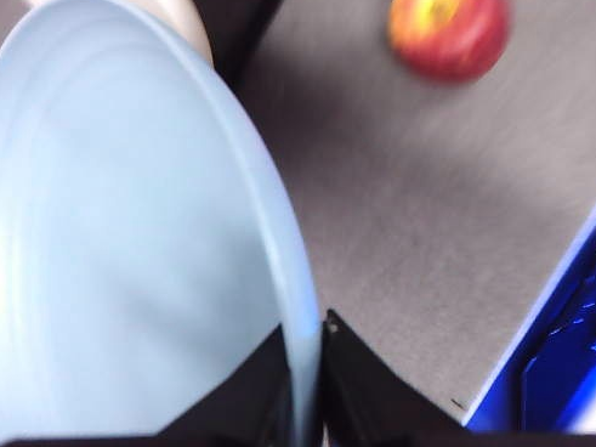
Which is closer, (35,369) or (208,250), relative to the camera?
(208,250)

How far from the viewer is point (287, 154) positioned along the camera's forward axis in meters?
0.40

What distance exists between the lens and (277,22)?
419 millimetres

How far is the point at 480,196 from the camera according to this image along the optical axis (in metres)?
0.35

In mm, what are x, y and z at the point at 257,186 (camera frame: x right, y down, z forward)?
(-8, -7, 106)

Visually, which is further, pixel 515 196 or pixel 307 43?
pixel 307 43

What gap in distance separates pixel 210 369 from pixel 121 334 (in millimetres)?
49

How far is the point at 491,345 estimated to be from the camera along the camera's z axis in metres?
0.34

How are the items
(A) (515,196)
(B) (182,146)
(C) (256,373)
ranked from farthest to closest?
(A) (515,196) → (B) (182,146) → (C) (256,373)

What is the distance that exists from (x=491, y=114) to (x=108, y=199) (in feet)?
0.82

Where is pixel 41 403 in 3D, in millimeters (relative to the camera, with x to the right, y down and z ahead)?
(-101, 71, 223)

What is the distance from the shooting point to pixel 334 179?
1.261 feet

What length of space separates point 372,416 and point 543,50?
32.9cm

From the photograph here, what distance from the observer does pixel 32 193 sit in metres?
0.23

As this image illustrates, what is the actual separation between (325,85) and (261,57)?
0.196 ft

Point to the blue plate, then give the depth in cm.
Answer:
(123,230), 20.5 cm

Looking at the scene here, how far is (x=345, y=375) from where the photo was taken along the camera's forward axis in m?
0.10

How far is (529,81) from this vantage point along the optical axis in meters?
0.34
